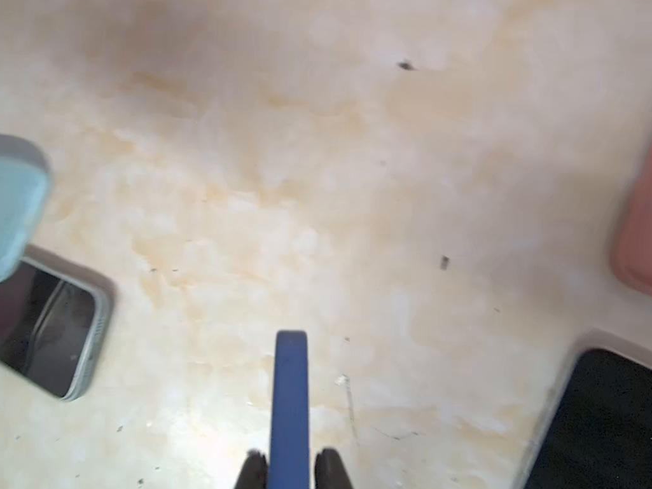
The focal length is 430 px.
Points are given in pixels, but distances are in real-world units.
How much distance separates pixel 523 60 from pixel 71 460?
369 millimetres

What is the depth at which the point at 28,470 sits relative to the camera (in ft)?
0.940

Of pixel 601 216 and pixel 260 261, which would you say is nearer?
pixel 601 216

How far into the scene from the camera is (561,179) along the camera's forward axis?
0.236 metres

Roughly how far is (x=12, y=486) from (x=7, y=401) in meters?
0.054

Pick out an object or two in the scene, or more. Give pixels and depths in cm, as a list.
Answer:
- phone (291, 390): 8.8 cm

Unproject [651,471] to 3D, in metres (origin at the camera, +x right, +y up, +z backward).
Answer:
(0.142, -0.093, -0.202)

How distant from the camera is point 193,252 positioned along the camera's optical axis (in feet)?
0.922

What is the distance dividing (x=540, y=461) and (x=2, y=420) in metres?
0.350

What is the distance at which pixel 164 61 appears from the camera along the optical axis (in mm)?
311

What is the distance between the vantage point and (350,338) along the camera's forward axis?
24.9 centimetres

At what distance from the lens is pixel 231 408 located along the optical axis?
25.8cm

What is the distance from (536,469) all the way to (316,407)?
0.111 meters

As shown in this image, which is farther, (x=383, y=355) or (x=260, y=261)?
(x=260, y=261)

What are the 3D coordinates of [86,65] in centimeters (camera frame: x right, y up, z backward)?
(-19.5, 13.6, -33.0)

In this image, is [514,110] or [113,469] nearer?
[514,110]

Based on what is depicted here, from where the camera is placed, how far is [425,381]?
236 millimetres

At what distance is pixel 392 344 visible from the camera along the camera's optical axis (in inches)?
9.56
